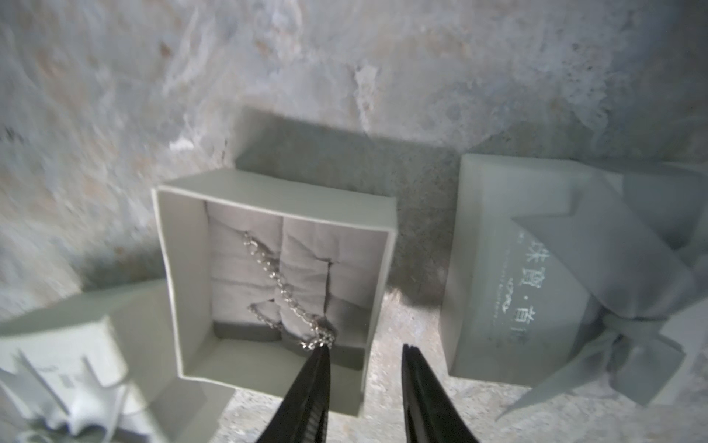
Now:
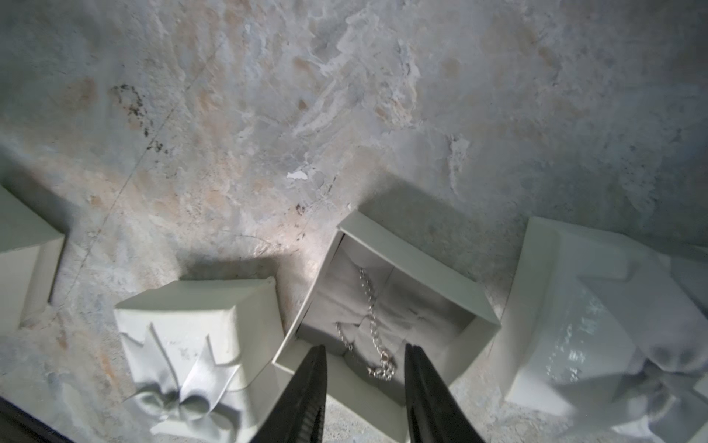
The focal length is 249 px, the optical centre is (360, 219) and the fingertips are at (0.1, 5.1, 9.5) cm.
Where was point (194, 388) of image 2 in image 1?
[86, 418]
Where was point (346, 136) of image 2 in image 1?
[228, 85]
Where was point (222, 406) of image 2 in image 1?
[123, 433]
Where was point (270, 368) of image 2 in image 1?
[181, 380]
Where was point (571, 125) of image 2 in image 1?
[497, 26]
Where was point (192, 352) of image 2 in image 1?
[73, 377]
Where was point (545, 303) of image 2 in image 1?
[479, 257]
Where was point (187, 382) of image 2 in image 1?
[76, 412]
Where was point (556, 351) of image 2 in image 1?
[498, 312]
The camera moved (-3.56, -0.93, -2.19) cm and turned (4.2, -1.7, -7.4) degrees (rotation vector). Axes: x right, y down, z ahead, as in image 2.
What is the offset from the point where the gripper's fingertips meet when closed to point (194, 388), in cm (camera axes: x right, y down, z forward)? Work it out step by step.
Same point in image 1: (86, 418)
Lens distortion: small
With the camera's turn undone = (86, 418) rotated by (-4.2, 1.7, 7.4) degrees = (62, 404)
Parallax in x = 62 - 194 = -132 px
Pixels from centre = 62 - 360 = -298 px
Depth = (focal length * move right - pixels from centre * move ahead) / parallax = (249 * (-3.56) - (-298) * (-2.19)) / (-132) = (-886.44 - 652.62) / (-132) = -1539.06 / (-132) = 11.7 cm
Right of the camera ≈ -7.8 cm
Down from the camera ≈ 7.5 cm
From the fingertips = (right, down, depth) - fingertips = (-7.8, 7.5, 11.7) - (0.1, 5.1, 9.5) = (-7.9, 2.4, 2.2) cm
Between the fingers? no
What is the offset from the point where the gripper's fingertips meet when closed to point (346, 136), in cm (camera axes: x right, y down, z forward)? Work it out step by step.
Same point in image 1: (228, 85)
Lens distortion: small
With the camera's turn undone = (228, 85) rotated by (-4.2, 1.7, 7.4) degrees = (258, 95)
Parallax in x = 258 - 346 = -88 px
Pixels from centre = 258 - 360 = -102 px
Depth = (focal length * move right - pixels from centre * move ahead) / parallax = (249 * (-3.56) - (-102) * (-2.19)) / (-88) = (-886.44 - 223.38) / (-88) = -1109.82 / (-88) = 12.6 cm
Right of the camera ≈ -0.7 cm
Down from the camera ≈ -3.9 cm
From the fingertips = (right, down, depth) - fingertips = (-0.7, -3.9, 12.6) - (0.1, 5.1, 9.5) = (-0.8, -9.0, 3.1) cm
Between the fingers? no
